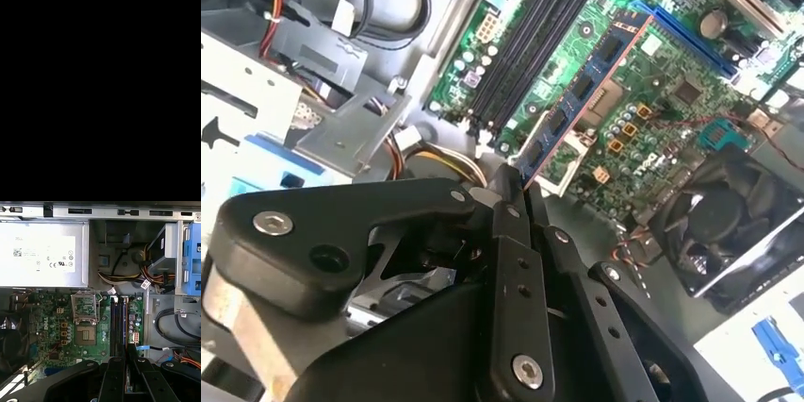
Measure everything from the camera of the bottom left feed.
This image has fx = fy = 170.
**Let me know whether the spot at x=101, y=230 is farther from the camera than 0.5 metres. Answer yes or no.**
no

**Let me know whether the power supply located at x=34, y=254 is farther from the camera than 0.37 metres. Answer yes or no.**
no

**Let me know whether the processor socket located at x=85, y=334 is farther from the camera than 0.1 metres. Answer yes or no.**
yes

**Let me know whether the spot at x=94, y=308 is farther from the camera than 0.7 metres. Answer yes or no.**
no

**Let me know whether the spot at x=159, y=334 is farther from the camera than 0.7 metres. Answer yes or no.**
no

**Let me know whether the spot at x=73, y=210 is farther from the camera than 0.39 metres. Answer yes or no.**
no

